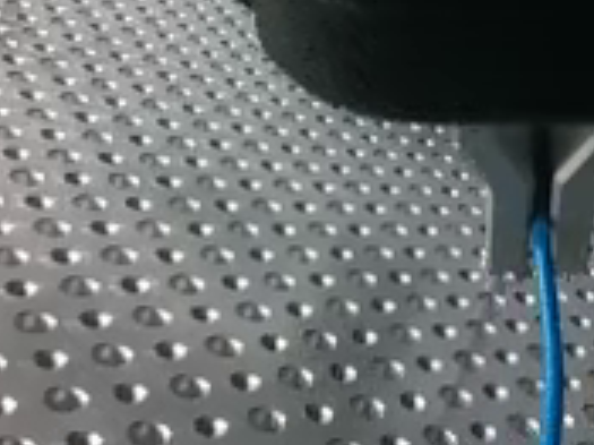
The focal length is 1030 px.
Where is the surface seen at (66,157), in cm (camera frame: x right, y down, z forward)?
(-7.2, -2.0, 34.1)

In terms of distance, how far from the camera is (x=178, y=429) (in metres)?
0.239

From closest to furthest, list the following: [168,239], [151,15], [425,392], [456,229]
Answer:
[425,392] < [168,239] < [456,229] < [151,15]

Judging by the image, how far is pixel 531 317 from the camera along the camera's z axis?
32.6cm

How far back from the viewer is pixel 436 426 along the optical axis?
0.865 feet

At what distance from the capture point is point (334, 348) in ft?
0.927

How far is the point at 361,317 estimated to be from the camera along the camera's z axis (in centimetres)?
30.0

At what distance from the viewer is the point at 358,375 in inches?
10.81

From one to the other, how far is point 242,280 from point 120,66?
0.146 meters

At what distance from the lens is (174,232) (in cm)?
31.4

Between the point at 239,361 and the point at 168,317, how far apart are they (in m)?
0.024

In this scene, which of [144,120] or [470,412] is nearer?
[470,412]

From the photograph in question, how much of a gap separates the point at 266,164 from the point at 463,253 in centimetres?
7.8

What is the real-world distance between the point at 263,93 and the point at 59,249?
0.158 meters

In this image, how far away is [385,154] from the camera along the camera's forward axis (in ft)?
1.359

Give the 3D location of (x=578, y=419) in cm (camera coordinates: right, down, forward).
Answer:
(7.8, 5.5, 28.2)

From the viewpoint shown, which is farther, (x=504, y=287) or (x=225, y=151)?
(x=225, y=151)

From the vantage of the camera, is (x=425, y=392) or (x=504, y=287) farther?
(x=504, y=287)

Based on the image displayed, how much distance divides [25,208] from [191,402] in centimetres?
8.8

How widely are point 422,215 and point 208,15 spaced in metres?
0.180

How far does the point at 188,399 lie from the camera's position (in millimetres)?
250

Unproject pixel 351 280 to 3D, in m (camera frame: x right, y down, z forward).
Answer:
(0.017, 0.018, 0.322)

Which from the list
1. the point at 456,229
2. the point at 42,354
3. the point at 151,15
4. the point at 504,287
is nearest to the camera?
the point at 42,354
